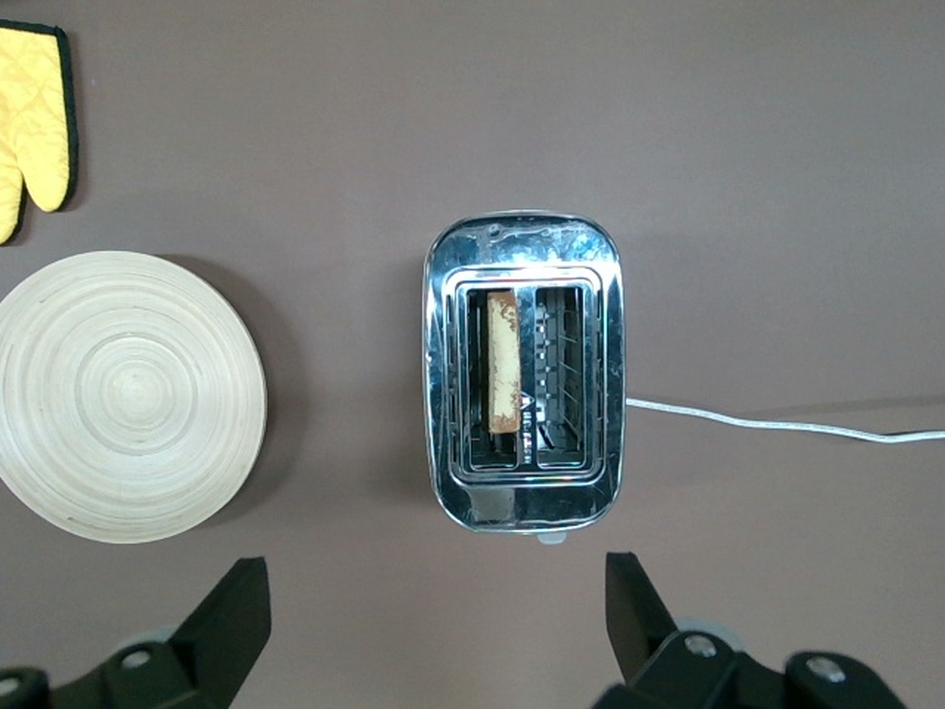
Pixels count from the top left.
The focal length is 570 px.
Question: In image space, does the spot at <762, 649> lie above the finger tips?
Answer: no

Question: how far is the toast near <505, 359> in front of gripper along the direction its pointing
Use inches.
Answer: 9.7 in

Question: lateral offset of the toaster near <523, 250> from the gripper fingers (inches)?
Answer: 1.9 in to the right

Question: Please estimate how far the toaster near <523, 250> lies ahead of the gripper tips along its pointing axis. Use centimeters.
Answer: 27.6 cm

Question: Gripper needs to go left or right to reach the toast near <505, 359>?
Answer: right

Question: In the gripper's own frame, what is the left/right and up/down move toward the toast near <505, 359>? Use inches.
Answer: 1.3 in to the right, 1.2 in up

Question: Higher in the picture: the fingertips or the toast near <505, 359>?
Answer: the toast near <505, 359>

